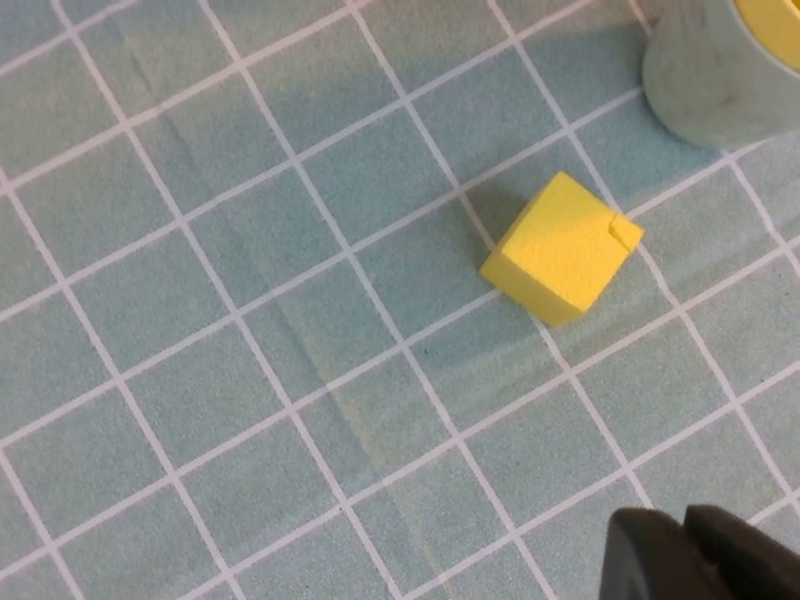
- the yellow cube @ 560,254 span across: 1.5 in
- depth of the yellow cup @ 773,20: 9.7 in
